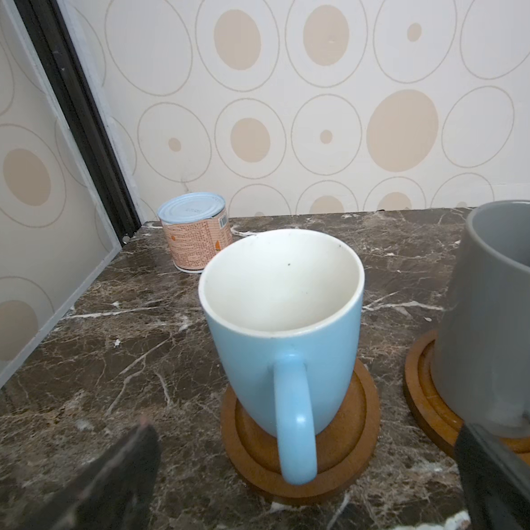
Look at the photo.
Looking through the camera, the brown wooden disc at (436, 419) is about 20 centimetres away.
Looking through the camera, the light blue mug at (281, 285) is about 20 centimetres away.
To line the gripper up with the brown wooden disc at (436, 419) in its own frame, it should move 8 centimetres to the right and 8 centimetres down.
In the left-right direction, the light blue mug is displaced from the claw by 2 centimetres to the left.
